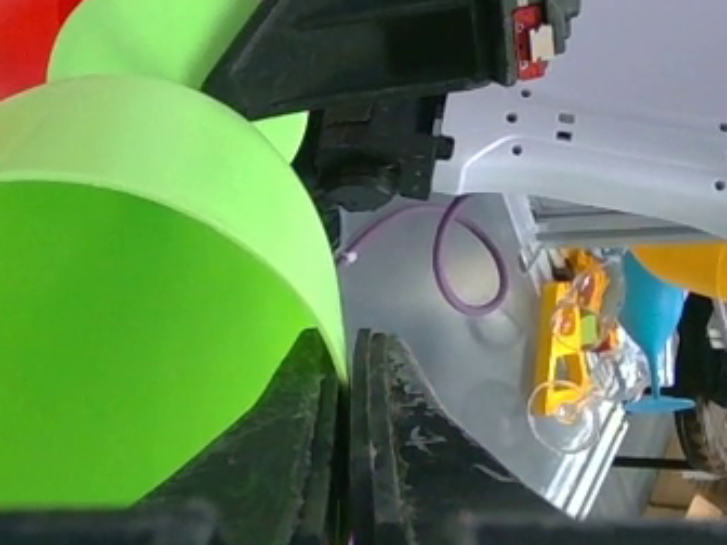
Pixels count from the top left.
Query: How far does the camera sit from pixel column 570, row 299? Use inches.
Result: 36.0in
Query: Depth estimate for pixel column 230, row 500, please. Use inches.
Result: 3.2in
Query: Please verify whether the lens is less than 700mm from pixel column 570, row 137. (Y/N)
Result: Y
